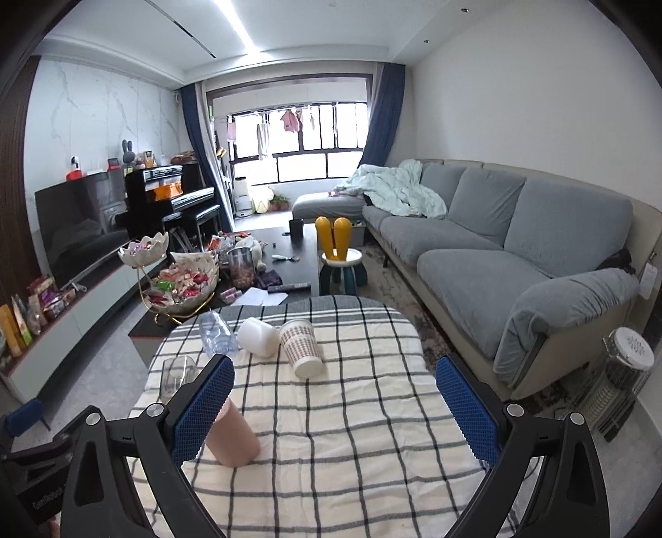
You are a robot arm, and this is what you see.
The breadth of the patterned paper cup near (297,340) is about 0.057 m.
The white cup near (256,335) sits 0.442 m from the camera.
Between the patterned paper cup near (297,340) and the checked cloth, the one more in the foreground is the checked cloth.
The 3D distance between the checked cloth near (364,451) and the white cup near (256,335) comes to 0.272 m.
